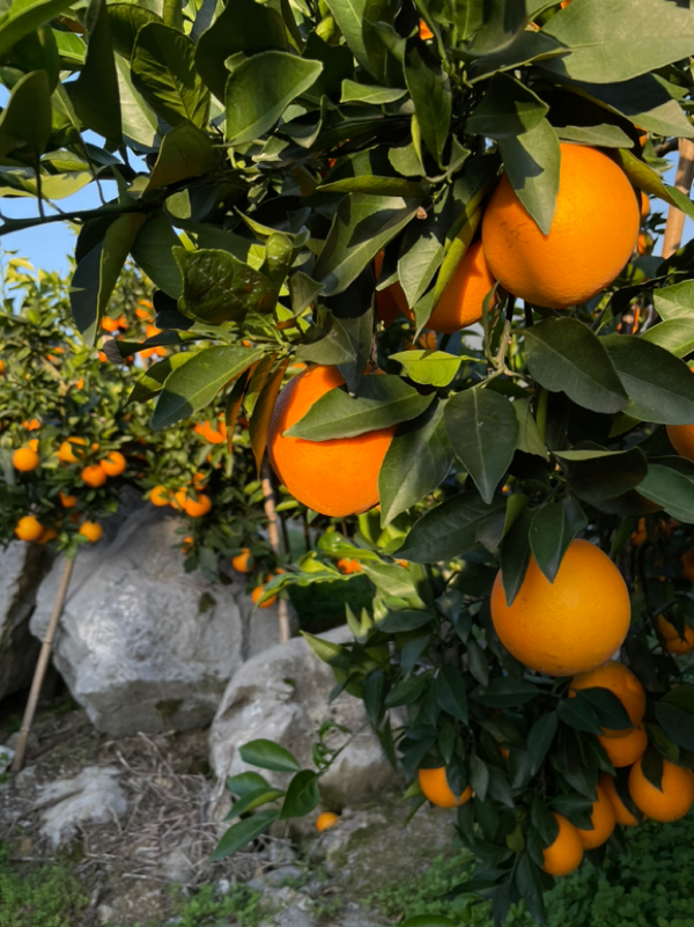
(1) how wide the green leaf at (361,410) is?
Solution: 33 millimetres
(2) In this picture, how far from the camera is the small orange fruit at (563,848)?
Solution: 1084 millimetres
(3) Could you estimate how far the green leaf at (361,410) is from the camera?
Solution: 711 millimetres
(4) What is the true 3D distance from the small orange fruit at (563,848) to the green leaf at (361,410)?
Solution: 589 millimetres
